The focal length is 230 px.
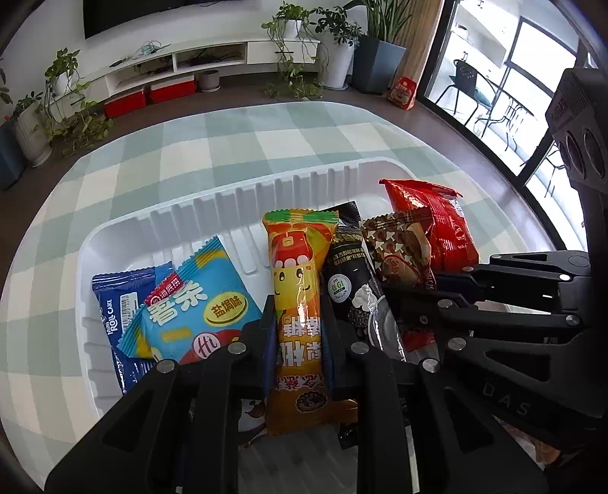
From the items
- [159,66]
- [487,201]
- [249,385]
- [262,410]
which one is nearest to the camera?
[249,385]

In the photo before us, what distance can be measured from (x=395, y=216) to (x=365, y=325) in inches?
2.50

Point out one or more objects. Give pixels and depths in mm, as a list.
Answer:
- dark blue roll-cake packet (110, 303): 96 mm
- white ribbed tray (212, 205): 153 mm
- light blue packet (190, 303): 98 mm
- long orange-yellow packet (300, 266): 111 mm

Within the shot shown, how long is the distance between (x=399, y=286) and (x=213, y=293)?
9.5cm

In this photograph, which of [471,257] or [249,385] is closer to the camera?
[249,385]

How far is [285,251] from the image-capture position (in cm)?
11.6

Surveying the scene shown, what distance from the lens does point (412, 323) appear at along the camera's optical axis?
0.107m

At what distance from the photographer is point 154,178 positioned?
192 millimetres

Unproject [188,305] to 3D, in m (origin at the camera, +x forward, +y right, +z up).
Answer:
(0.097, -0.049, -0.028)

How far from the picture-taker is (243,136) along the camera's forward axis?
237mm

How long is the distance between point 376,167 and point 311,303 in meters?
0.149

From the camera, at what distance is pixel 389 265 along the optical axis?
0.403 feet

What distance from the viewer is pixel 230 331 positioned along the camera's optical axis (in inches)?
3.79

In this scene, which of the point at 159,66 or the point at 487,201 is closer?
the point at 487,201

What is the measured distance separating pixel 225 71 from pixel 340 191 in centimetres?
190.8

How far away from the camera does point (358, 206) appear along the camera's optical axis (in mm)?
197

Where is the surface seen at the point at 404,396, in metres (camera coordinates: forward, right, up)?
(0.062, 0.037, -0.052)

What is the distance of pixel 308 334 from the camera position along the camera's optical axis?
3.71 inches
